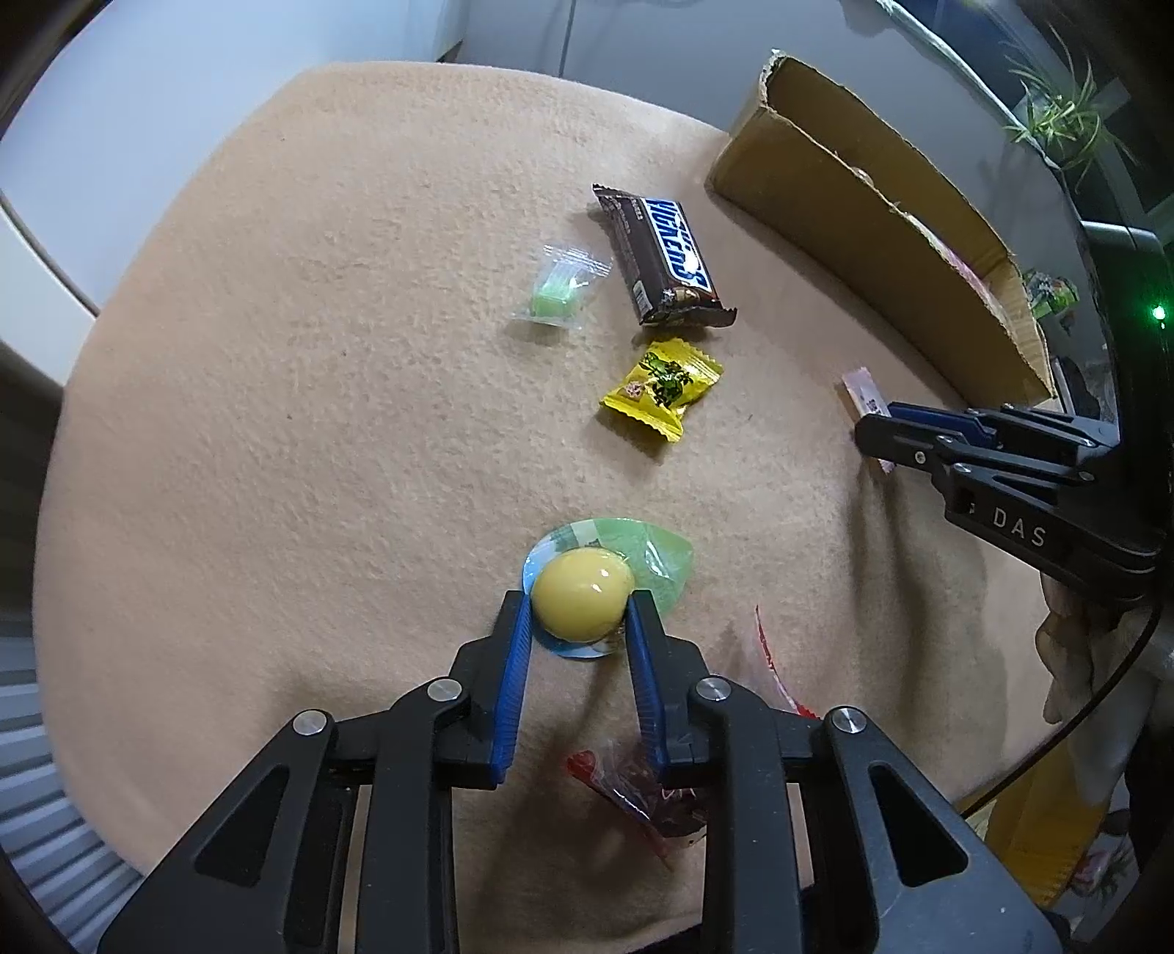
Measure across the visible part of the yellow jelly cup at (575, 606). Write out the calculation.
Real size ≈ 2.7 cm
Edge pixels: (563, 640), (598, 548)
Size in the image = sqrt((598 - 563)^2 + (640 - 548)^2) = 98 px
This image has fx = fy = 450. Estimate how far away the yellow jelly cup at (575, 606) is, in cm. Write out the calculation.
Distance = focal length * real size / size in the image = 450 * 2.7 / 98 = 12.4 cm
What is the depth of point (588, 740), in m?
0.120
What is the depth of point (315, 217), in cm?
13.8
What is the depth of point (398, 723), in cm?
6.6
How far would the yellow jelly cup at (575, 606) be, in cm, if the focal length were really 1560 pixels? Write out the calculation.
Distance = focal length * real size / size in the image = 1560 * 2.7 / 98 = 43.0 cm
